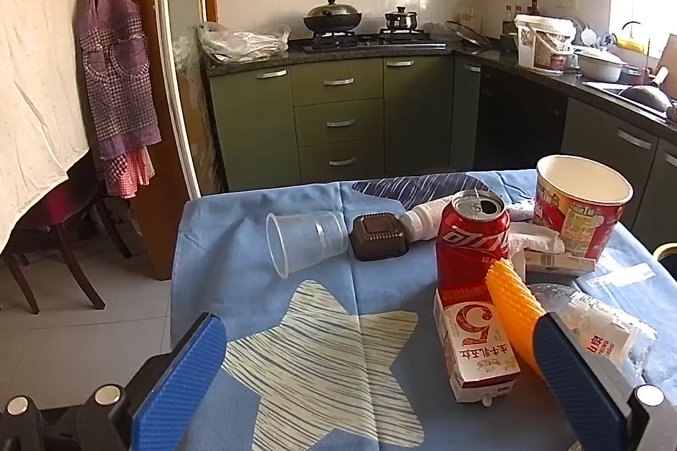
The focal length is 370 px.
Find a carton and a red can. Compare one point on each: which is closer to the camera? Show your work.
Carton: at (480, 360), depth: about 28.5 cm
Red can: at (473, 229), depth: about 33.3 cm
Comparison: 28.5 < 33.3
Answer: carton
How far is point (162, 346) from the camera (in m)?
1.151
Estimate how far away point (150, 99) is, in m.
1.033
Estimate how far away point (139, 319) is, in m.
1.253
